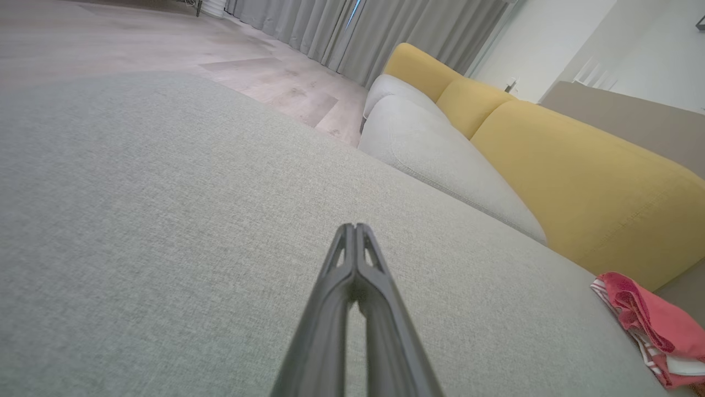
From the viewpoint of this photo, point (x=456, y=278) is 10.8 in away.
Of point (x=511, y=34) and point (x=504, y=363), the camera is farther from point (x=511, y=34).
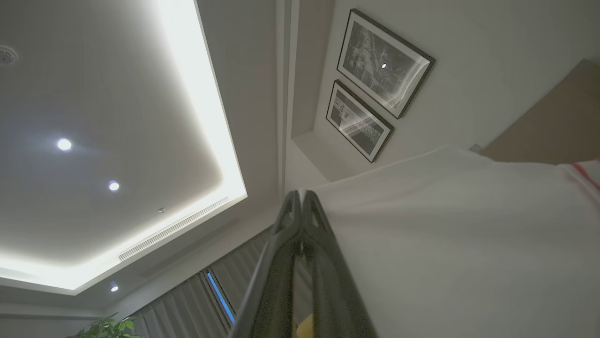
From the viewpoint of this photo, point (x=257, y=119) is 88.6 in away.
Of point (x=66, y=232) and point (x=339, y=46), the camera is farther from point (x=66, y=232).
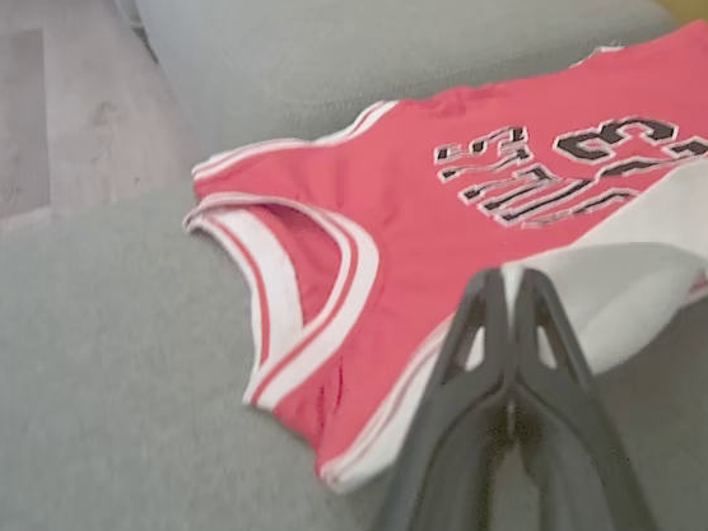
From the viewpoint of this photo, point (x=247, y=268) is 12.5 in away.
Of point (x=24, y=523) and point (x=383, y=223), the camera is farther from point (x=383, y=223).
